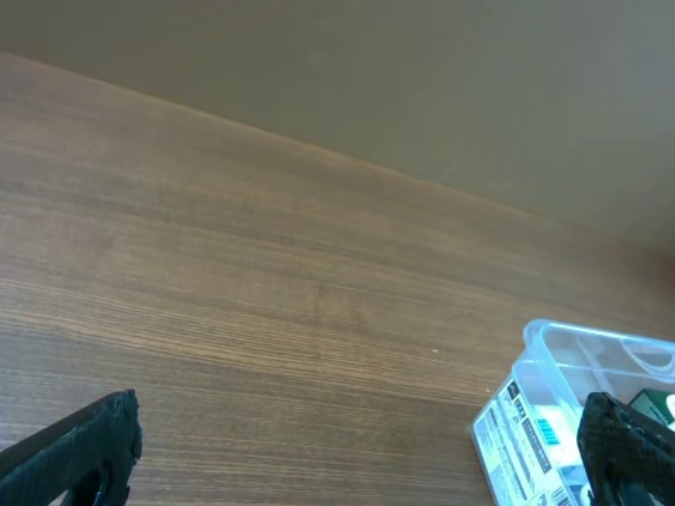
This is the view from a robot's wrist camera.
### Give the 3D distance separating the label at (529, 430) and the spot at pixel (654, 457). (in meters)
~0.210 m.

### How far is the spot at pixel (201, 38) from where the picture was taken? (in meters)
~0.527 m.

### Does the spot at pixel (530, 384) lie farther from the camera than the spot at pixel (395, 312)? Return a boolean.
False

